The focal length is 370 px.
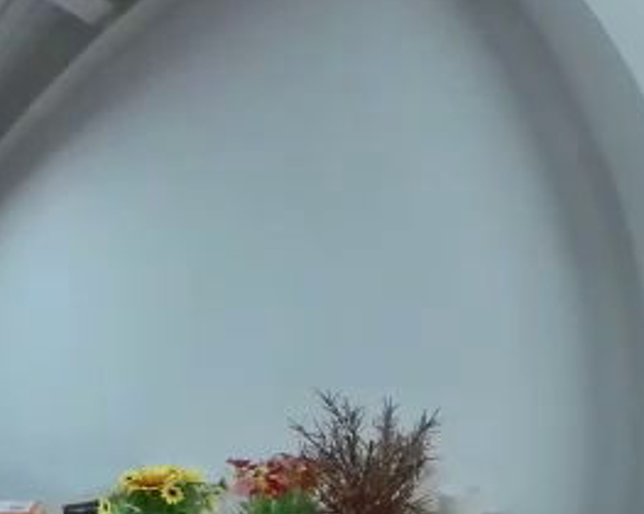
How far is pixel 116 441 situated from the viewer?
105.6cm

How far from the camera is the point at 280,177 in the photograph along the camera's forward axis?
3.528 ft

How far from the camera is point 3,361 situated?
55.11 inches

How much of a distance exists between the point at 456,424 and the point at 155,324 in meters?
0.908

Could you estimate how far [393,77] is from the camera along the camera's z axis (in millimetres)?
1027

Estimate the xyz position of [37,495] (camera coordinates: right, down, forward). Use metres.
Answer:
(-1.236, 1.118, 1.120)

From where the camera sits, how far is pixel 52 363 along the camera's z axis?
125.9 centimetres

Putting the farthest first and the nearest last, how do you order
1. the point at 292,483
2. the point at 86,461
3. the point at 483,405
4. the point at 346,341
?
the point at 86,461 > the point at 346,341 > the point at 483,405 > the point at 292,483

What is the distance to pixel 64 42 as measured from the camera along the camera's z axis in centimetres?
155.1

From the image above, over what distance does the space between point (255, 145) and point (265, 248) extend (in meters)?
0.323

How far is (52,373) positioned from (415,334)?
1.436 meters

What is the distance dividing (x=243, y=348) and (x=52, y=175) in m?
1.398

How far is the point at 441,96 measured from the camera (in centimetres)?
97.3

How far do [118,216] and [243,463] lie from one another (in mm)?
1098

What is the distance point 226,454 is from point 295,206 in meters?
0.715

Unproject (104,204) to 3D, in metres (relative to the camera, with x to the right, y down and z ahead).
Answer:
(-0.845, -0.251, 1.333)

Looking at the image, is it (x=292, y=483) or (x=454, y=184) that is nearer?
(x=292, y=483)

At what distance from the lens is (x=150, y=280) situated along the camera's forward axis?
45.77 inches

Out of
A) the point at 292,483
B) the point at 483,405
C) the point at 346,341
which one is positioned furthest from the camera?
the point at 346,341

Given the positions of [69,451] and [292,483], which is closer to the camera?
[292,483]

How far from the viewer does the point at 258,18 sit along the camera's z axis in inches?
48.63

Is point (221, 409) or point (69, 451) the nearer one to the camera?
point (221, 409)

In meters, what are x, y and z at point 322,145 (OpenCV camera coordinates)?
(0.009, -0.297, 1.052)
